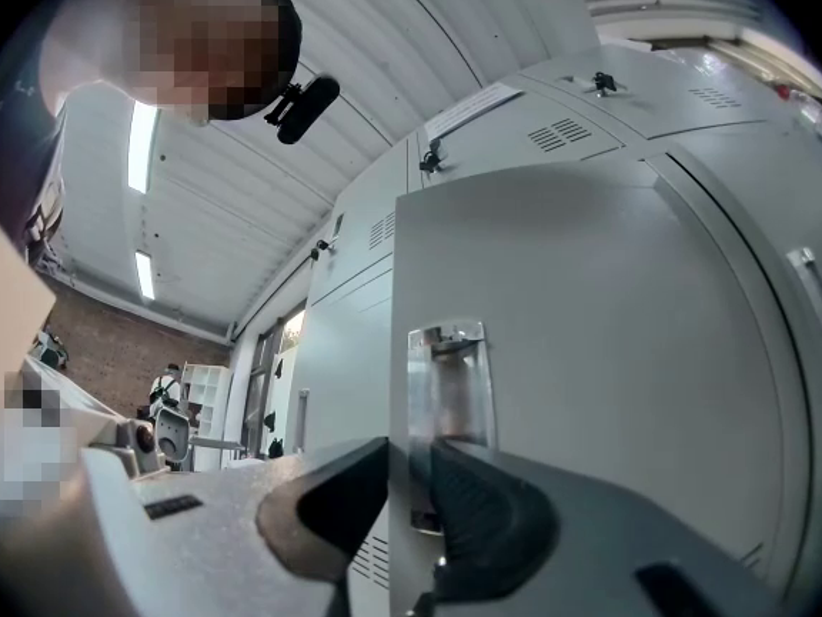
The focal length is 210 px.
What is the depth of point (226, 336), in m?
3.167
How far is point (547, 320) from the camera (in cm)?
10.4
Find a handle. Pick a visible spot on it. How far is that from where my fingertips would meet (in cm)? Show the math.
Where the fingertips would meet: pixel (404, 436), depth: about 10.7 cm
Handle: pixel (445, 379), depth: about 11.0 cm
Forward = object depth - fingertip depth = 11.0 - 10.7 = 0.3 cm
Right of the fingertips: about 2.2 cm
Down from the fingertips: about -3.0 cm
Straight-line distance = sqrt(forward^2 + right^2 + down^2) = sqrt(0.3^2 + 2.2^2 + (-3.0)^2) = 3.7 cm
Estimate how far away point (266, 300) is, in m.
2.475
